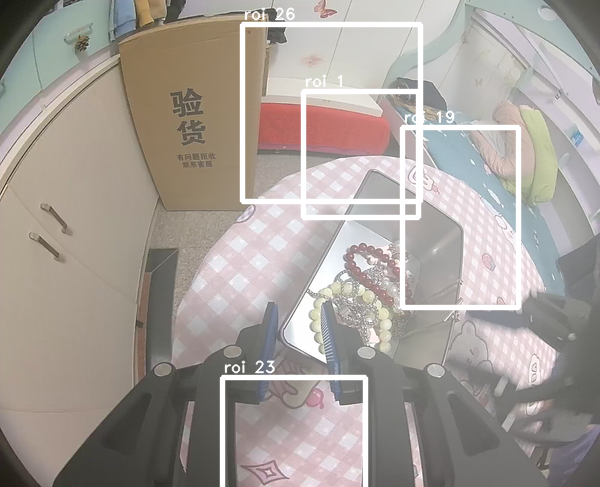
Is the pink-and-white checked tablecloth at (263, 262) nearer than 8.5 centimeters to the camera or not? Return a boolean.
False
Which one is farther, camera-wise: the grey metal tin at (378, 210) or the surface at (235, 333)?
The grey metal tin at (378, 210).
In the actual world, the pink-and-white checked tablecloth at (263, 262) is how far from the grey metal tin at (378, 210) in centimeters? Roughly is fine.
11 centimeters.
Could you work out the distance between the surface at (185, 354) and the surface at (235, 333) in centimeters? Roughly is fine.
4 centimeters.
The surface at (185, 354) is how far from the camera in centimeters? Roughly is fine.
14 centimeters.
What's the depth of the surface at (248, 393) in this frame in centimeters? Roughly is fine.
7 centimeters.
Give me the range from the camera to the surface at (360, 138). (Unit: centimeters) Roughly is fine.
118 centimeters.
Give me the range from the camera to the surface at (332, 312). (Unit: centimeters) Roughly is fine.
11 centimeters.
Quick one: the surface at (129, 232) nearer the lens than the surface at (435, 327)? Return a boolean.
False
